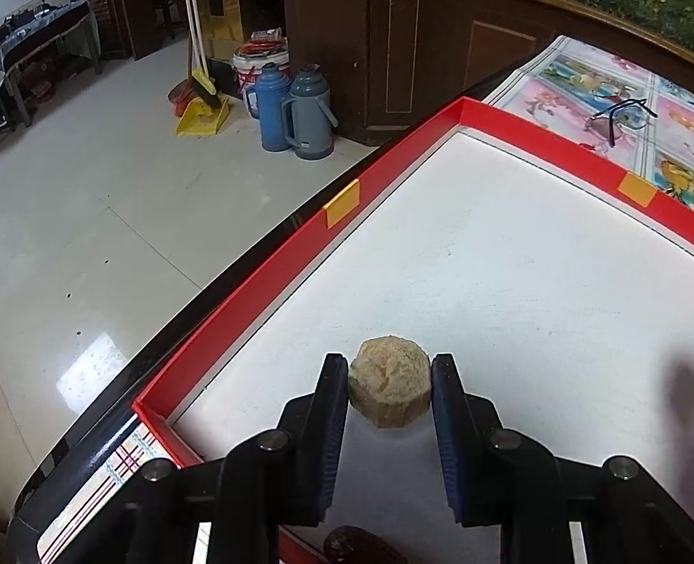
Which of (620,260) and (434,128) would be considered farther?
(434,128)

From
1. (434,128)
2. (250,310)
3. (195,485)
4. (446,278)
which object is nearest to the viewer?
(195,485)

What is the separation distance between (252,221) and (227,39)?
1128 millimetres

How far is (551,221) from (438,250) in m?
0.075

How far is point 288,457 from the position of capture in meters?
0.075

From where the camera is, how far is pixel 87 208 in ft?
4.710

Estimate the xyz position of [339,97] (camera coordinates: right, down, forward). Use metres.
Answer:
(-0.042, -0.721, 1.432)

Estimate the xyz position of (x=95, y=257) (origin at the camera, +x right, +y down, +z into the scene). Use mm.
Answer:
(-950, -80, 1263)

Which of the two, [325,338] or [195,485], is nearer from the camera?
[195,485]

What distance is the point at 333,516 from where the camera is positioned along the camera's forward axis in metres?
0.120

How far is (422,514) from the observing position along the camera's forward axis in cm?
11.9

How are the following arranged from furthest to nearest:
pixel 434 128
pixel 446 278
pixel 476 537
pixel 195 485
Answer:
1. pixel 434 128
2. pixel 446 278
3. pixel 476 537
4. pixel 195 485

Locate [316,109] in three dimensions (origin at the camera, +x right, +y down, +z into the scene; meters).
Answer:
(-0.123, -0.626, 1.345)

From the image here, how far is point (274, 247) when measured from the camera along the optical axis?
8.06 inches

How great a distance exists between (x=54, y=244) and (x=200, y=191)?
707 millimetres

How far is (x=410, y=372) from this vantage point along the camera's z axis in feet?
0.386

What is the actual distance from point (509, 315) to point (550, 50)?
43.2cm

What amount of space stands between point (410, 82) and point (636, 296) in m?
1.378

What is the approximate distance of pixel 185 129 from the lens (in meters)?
1.703

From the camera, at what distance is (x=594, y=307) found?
0.167 meters

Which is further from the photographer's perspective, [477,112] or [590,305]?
[477,112]

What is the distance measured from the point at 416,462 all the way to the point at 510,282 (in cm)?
9.6

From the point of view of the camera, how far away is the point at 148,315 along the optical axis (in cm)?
110.8
